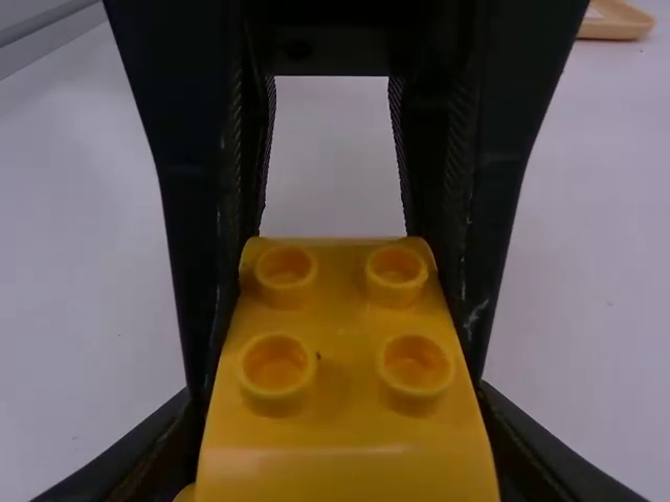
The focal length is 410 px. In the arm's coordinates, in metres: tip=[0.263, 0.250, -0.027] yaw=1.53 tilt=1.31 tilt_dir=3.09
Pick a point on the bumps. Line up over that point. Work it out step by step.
Bumps: pixel (275, 365)
Going straight down, the gripper lands at: (339, 406)
Offset right in the picture ≈ -0.009 m
Offset up in the picture ≈ -0.016 m, ignoring height (the point only appears above the landing spot because of the viewpoint)
Picture right, in the arm's axes = (cos(yaw), sin(yaw)) = (cos(1.53), sin(1.53)) = (0.041, 0.999)
Picture up, in the arm's axes = (-sin(yaw), cos(yaw)) = (-0.999, 0.041)
Move = offset right × picture right + offset up × picture up = -0.009 × (0.041, 0.999) + (-0.016) × (-0.999, 0.041) = (0.016, -0.010) m
New position = tip + move = (0.263, 0.250) + (0.016, -0.010) = (0.279, 0.240) m
Distance to move = √(0.016² + (-0.010)²) = 0.019 m
Already lined up (within 0.02 m)? 0.019 < 0.02, so yes
